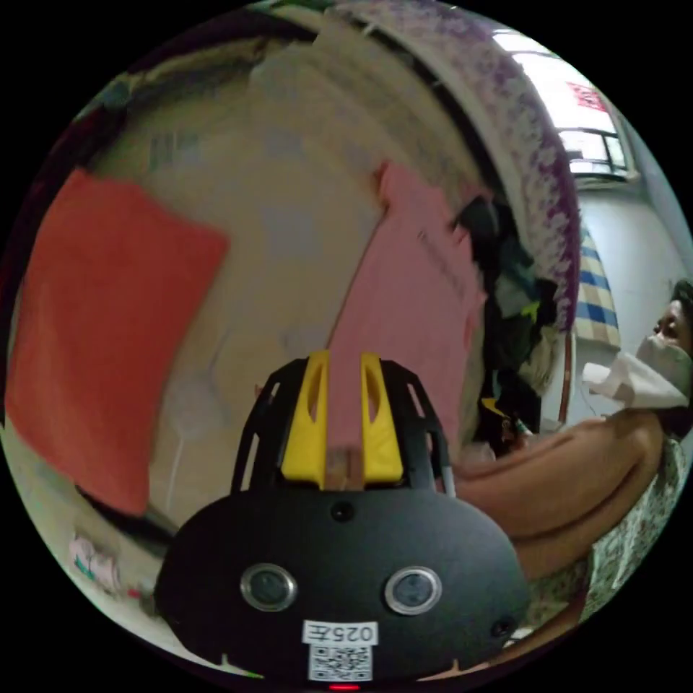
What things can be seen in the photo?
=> There is a black and yellow gripper, a red-orange cloth, a pink garment, a pile of dark items, a window and a person with a white covering over the lower face.
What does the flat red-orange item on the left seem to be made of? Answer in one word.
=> Fabric
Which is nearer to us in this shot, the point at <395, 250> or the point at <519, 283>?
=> The point at <395, 250>.
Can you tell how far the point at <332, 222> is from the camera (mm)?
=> 302 millimeters.
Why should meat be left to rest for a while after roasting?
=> Resting lets the juices settle back through the meat, so less runs out when it is cut.
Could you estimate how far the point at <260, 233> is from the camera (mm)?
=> 232 millimeters.
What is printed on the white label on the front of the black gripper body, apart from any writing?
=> There is a square black-and-white QR code on it.
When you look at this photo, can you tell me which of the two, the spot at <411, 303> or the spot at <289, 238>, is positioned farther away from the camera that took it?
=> The spot at <411, 303>.
